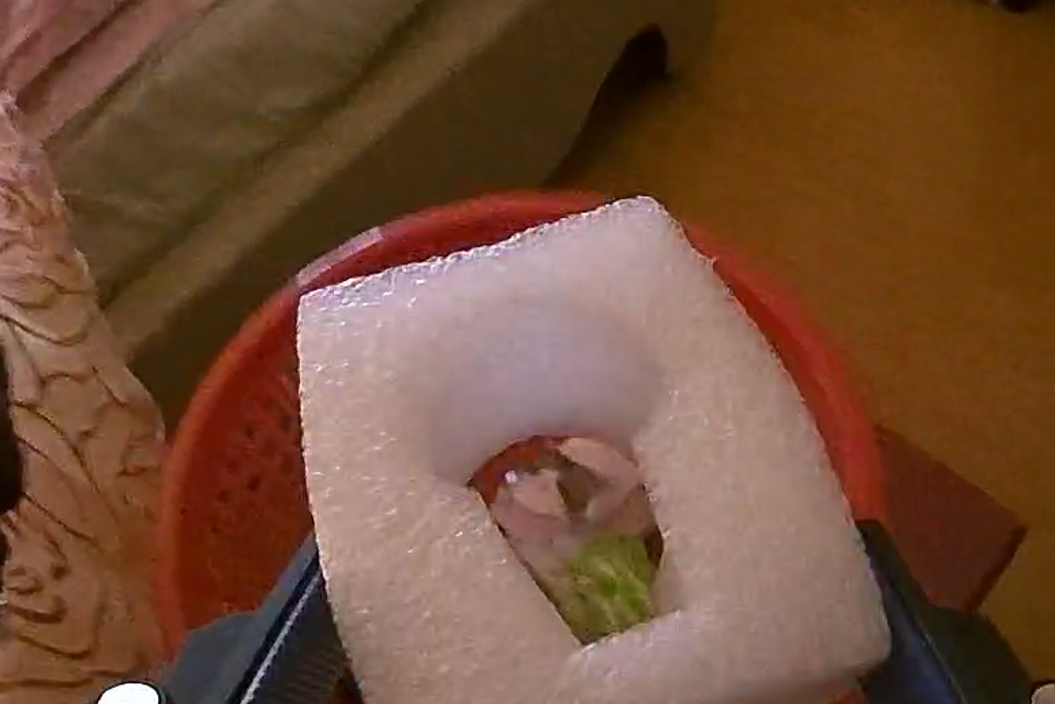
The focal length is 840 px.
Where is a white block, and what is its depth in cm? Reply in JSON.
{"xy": [592, 324], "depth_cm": 11.6}
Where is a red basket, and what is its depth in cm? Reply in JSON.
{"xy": [236, 502], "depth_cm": 25.3}
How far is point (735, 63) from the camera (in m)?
1.175
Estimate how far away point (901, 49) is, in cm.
116.6
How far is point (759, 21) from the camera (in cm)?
123.5
